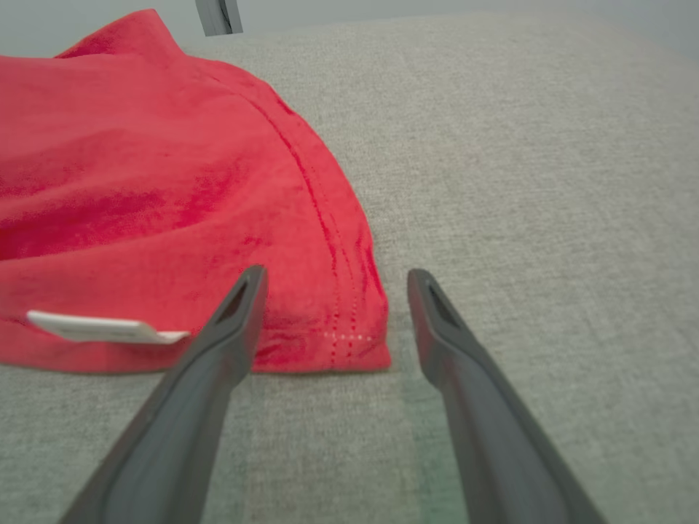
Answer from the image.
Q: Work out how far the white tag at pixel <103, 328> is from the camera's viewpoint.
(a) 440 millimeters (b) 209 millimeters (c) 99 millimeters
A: c
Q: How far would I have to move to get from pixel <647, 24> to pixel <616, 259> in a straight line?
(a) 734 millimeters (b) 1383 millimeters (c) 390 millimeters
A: a
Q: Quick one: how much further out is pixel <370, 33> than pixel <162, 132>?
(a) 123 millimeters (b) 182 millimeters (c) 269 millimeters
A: a
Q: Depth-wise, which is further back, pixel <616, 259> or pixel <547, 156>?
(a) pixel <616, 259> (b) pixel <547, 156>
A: b
